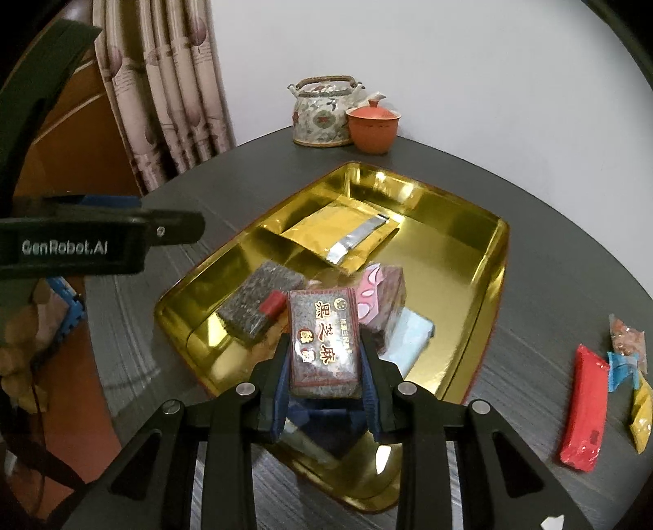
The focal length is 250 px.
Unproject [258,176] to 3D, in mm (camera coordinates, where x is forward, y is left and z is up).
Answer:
(341, 97, 144)

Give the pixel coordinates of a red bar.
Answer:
(584,412)

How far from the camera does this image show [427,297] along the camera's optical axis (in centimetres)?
18.9

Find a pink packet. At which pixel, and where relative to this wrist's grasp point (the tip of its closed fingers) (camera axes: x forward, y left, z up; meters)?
(382, 298), offset (0.006, -0.030, 0.024)

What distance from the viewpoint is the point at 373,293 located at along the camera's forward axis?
13.7 cm

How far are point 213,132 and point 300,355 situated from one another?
40.06 inches

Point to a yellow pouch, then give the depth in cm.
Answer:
(343, 237), 20.9 cm

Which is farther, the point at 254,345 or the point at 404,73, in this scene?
the point at 404,73

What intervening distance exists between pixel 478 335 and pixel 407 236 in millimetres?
123

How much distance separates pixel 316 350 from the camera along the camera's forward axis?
0.102 meters

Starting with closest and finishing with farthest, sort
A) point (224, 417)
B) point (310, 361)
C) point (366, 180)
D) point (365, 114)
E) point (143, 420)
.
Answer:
point (224, 417) < point (310, 361) < point (143, 420) < point (366, 180) < point (365, 114)

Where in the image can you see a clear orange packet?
(627, 336)

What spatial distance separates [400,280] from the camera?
0.146m

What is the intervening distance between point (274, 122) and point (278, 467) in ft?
2.687

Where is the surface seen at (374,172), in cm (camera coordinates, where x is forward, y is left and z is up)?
(23.9, -5.1, 10.5)

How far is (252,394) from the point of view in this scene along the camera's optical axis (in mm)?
73

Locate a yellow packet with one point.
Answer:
(643, 410)

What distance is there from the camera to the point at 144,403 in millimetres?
135

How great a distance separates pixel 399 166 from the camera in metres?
0.346

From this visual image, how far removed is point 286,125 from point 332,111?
36.2 centimetres

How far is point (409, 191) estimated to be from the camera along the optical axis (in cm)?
22.9

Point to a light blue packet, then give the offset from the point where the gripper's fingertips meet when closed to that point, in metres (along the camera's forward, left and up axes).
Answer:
(412, 336), offset (0.021, -0.055, -0.002)
